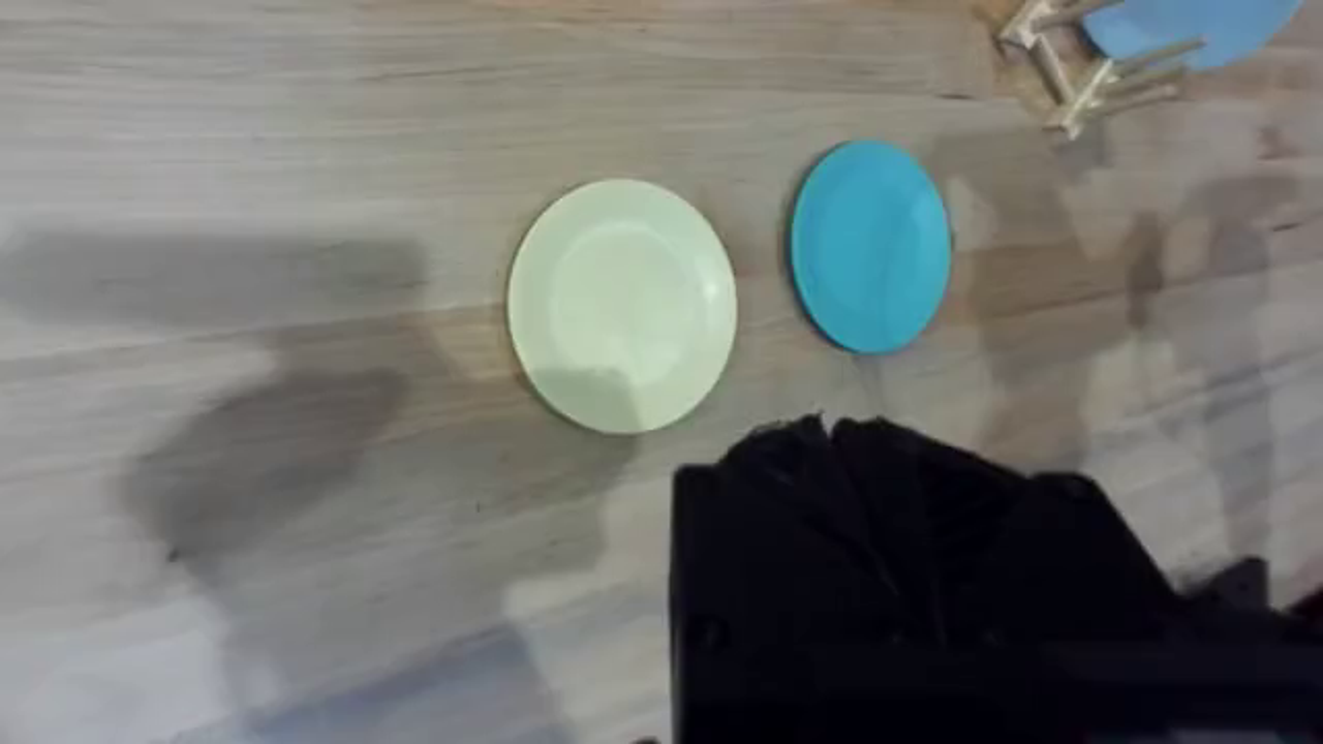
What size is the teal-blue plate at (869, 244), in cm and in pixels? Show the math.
True span ≈ 11.5 cm
Opposite edges: (869, 141), (869, 354)
Apparent span = 354 - 141 = 213 px
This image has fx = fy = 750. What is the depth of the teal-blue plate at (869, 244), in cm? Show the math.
Distance from the camera = focal length × true span / apparent span = 750 × 11.5 / 213 = 40.5 cm
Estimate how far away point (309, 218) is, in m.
0.286
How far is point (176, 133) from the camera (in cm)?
26.5
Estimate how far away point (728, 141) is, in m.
0.373
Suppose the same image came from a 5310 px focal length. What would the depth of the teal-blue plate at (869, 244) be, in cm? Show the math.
Distance from the camera = focal length × true span / apparent span = 5310 × 11.5 / 213 = 286.7 cm
